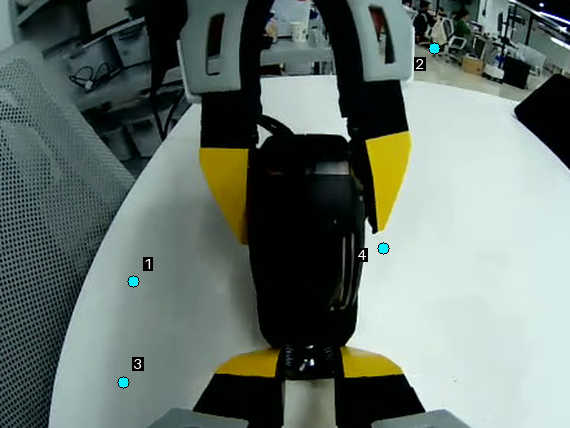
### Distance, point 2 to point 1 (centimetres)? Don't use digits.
five hundred thirty-three centimetres

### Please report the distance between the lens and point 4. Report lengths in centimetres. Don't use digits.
seventeen centimetres

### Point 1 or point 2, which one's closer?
point 1

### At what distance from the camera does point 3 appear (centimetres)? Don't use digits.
eleven centimetres

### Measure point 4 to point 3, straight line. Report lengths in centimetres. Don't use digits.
eighteen centimetres

